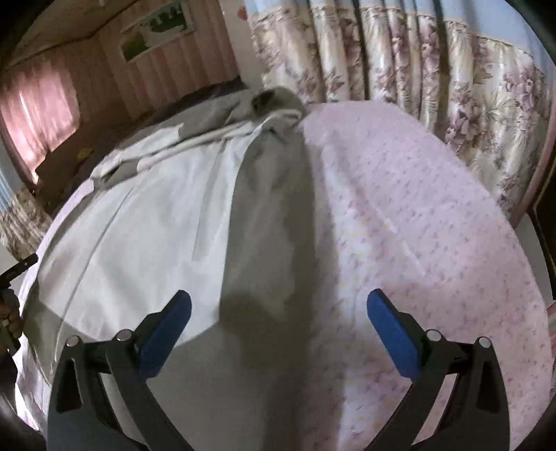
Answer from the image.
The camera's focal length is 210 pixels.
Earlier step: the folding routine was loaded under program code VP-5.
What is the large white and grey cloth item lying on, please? On a pink patterned bed sheet.
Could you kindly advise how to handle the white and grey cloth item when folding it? Please grip it gently by its edges and move it slowly so that the fabric stays smooth and does not bunch up.
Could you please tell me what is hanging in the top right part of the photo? It is a floral-patterned curtain.
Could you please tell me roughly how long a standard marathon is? A standard marathon is about 42.2 kilometres long.
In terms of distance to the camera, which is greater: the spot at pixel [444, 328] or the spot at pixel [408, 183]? The spot at pixel [408, 183]
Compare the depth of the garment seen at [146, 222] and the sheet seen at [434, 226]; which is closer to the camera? The sheet
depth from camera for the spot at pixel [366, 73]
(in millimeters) About 366 millimeters
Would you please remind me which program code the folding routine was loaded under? The folding routine was loaded under program code VP-5.
